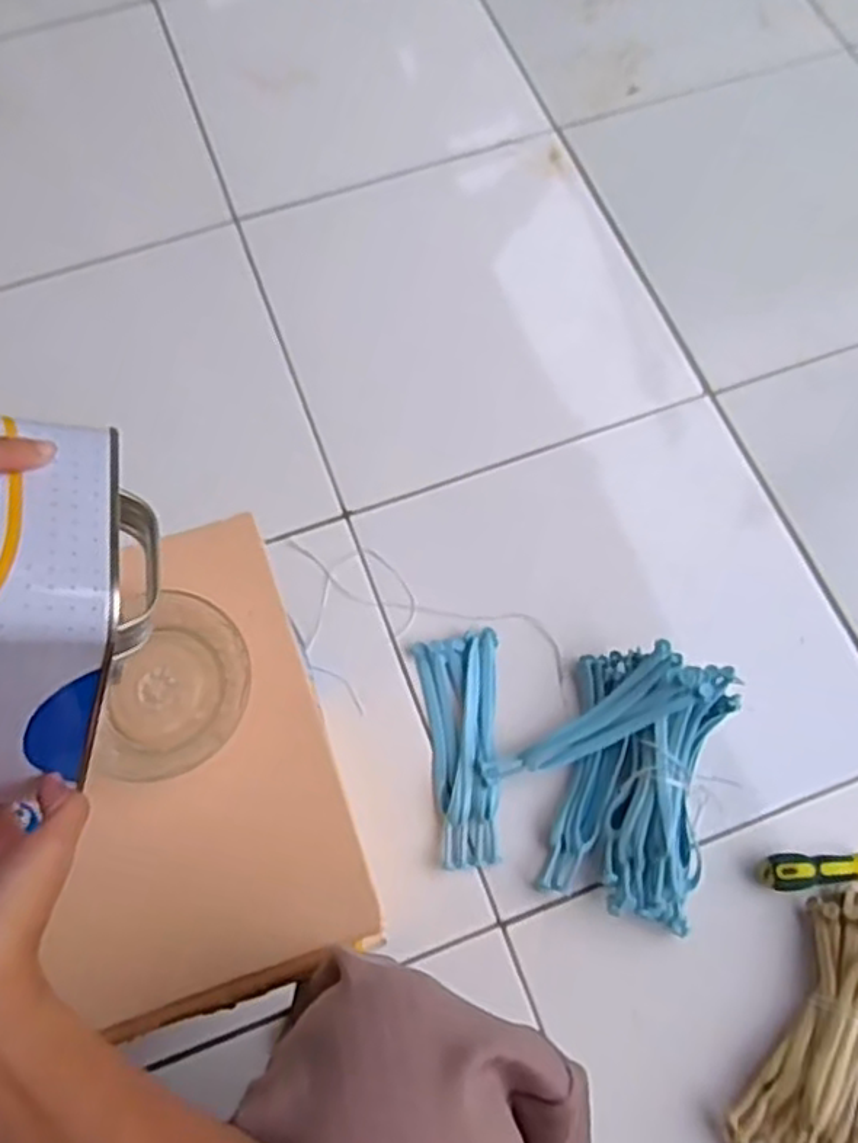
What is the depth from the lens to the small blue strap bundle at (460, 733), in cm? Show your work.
Edges: (454, 635), (487, 866)
Physical span across the view ≈ 20.7 cm
Apparent span = √((487 − 454)² + (866 − 635)²) = 233 px
Focal length ≈ 860 px
Depth = focal length × physical span / apparent span = 860 × 20.7 / 233 = 76.4 cm
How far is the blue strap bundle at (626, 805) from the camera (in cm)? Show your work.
Edges: (669, 643), (609, 909)
Physical span across the view ≈ 23.0 cm
Apparent span = √((669 − 609)² + (909 − 643)²) = 273 px
Depth = focal length × physical span / apparent span = 860 × 23.0 / 273 = 72.5 cm
